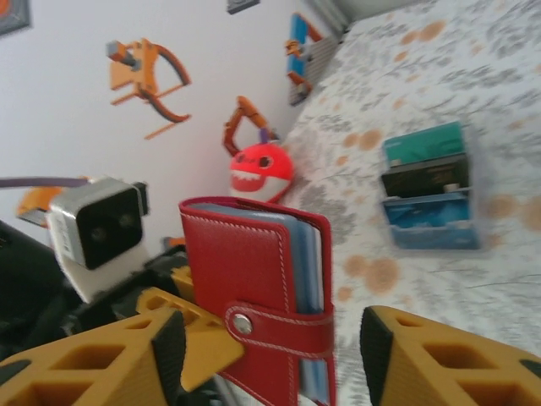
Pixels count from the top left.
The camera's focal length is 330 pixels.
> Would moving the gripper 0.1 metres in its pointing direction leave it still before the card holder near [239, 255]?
No.
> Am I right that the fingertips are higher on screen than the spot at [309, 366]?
Yes.
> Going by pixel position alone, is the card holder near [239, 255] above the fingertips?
Yes.
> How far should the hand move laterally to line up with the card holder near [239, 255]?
Maybe 1.5 centimetres left.
